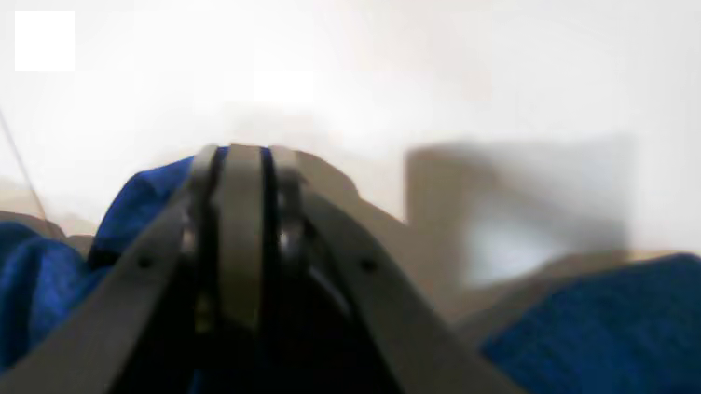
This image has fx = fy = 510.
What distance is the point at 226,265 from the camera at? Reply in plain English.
The point at 226,265 sits about 0.091 m away.
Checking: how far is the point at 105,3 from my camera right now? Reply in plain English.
It's roughly 0.115 m from the lens.
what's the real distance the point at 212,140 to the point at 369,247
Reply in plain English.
I get 0.051 m.
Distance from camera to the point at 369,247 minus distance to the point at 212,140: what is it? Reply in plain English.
Roughly -0.028 m.
